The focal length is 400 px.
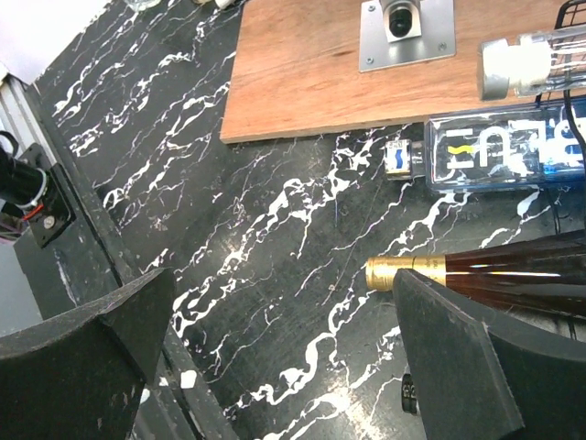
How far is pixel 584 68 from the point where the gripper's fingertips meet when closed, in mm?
198

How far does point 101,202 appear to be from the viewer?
55.3 cm

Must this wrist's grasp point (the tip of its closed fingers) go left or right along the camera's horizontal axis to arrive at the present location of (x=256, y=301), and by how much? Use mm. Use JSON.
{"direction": "left", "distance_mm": 34}

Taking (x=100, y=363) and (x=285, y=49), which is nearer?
(x=100, y=363)

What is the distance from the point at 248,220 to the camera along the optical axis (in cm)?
45.0

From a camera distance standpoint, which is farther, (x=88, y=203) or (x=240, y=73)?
(x=88, y=203)

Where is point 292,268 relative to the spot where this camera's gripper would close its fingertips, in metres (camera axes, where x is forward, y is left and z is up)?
(0.260, -0.003, -0.029)

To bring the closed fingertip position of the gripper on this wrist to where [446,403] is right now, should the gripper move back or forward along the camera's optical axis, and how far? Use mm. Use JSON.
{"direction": "back", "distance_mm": 48}

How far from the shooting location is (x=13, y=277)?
0.571 meters

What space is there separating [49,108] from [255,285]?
53.6cm

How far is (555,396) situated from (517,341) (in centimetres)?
1.6

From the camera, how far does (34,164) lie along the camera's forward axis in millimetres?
640

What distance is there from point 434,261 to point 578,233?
98mm

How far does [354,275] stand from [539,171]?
0.176 meters

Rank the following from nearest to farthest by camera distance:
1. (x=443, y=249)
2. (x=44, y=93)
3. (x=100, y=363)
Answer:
1. (x=100, y=363)
2. (x=443, y=249)
3. (x=44, y=93)

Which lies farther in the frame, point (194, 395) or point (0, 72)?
point (0, 72)

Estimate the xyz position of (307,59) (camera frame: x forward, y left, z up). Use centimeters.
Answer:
(47.7, -1.7, 19.3)

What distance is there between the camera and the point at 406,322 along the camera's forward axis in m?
0.134

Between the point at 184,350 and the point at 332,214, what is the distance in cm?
21.7

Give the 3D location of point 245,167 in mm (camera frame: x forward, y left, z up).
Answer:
(476, 56, 63)

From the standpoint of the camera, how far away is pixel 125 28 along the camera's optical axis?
672 millimetres

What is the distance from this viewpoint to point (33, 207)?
58.7 centimetres

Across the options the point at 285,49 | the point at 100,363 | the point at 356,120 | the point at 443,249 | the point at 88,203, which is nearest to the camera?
the point at 100,363

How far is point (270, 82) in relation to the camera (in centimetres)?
48.8

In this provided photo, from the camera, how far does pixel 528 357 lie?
0.221 ft

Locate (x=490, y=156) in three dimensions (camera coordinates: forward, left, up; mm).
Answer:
(296, -147, 47)
